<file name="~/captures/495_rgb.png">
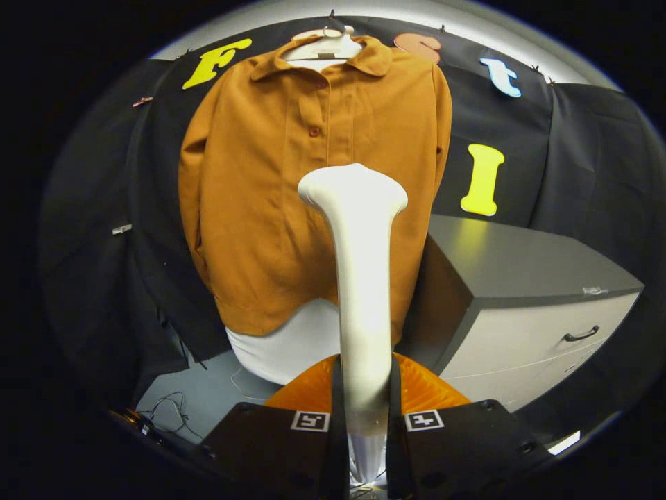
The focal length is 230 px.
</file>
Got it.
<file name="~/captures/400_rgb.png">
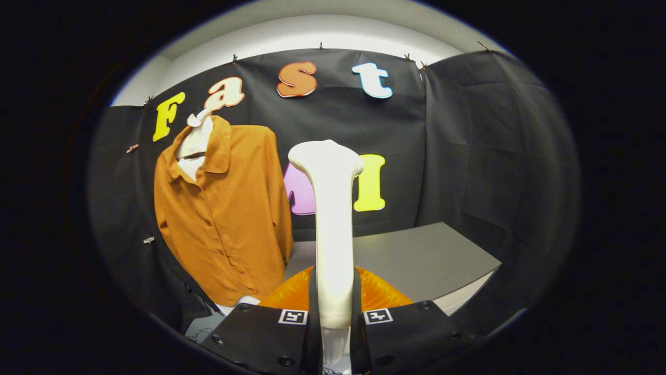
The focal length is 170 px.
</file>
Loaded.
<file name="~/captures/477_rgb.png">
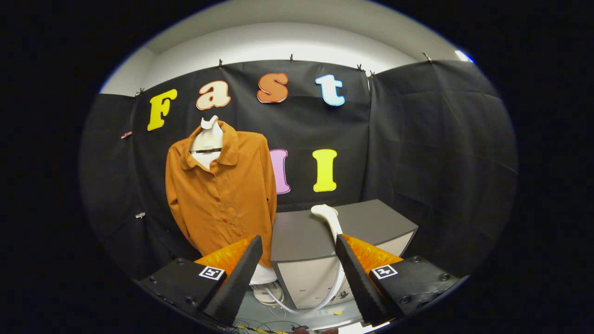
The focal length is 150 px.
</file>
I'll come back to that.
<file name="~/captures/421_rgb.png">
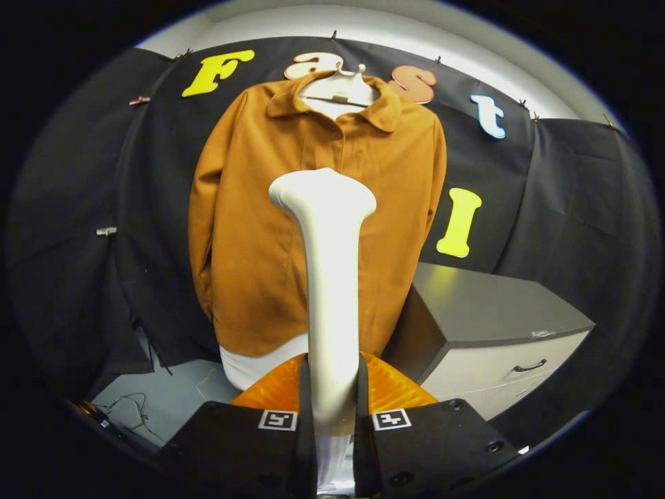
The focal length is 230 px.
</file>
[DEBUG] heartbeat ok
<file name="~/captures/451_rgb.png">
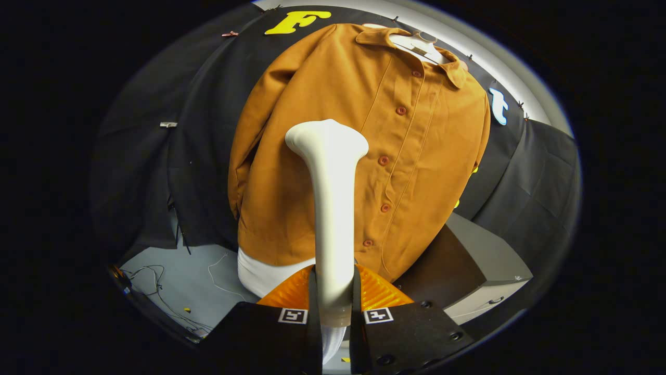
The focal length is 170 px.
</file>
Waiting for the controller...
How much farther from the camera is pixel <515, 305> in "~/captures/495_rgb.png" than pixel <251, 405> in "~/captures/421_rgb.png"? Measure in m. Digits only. 0.091
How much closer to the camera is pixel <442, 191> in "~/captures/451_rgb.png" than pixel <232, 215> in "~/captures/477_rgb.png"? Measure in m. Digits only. 0.237
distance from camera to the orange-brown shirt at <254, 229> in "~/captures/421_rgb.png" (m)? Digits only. 0.357
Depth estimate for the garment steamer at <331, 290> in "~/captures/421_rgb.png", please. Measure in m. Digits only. 0.120
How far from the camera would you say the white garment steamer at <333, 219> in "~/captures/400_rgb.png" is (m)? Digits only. 0.123
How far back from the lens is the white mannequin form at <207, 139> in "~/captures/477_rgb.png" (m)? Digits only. 0.460
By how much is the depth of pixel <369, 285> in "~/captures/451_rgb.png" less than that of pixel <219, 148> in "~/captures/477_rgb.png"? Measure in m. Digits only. 0.371
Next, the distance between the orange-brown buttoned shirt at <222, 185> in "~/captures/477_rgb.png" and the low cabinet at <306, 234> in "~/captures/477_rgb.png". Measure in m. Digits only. 0.351
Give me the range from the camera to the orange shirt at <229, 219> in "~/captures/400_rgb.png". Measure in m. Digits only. 0.347
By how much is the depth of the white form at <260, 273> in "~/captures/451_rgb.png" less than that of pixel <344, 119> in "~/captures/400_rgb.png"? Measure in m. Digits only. 0.438
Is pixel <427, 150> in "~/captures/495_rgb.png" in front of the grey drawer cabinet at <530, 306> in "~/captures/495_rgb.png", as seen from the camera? nope
